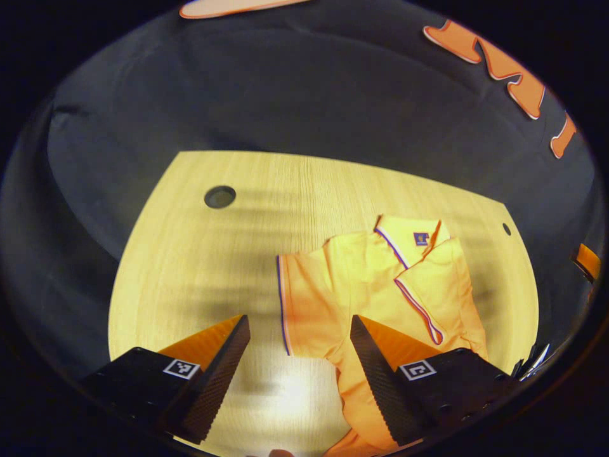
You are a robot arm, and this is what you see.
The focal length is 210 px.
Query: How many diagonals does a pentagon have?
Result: Five diagonals
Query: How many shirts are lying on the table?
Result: One
Query: Which has the larger distance to the camera, the table at pixel (198, 254) or the surface at (267, 352)?
Result: the table at pixel (198, 254)
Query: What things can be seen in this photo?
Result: A shirt, a wooden table, dark fabric and gripper fingers
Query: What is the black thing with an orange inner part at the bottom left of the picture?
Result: It is one of the gripper's fingers.
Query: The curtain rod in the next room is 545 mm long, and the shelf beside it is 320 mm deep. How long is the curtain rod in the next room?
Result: The curtain rod is 545 mm long.
